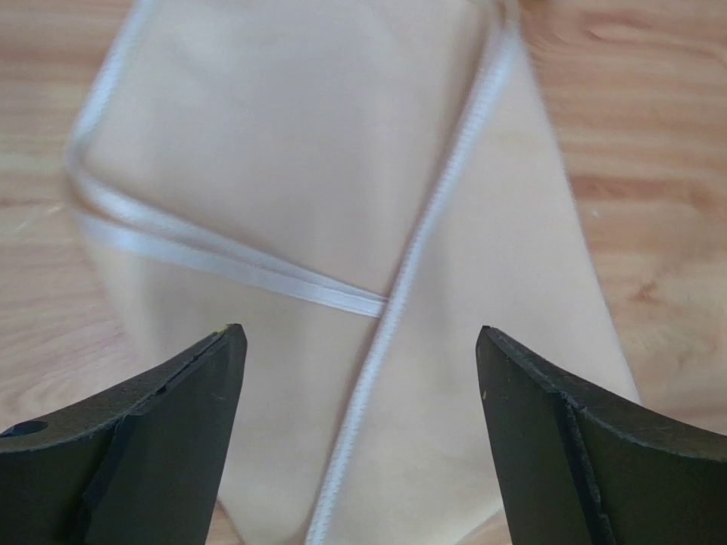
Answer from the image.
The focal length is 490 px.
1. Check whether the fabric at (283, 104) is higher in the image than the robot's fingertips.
yes
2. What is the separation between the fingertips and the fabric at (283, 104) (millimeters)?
132 mm
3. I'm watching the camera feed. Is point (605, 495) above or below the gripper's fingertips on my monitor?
below
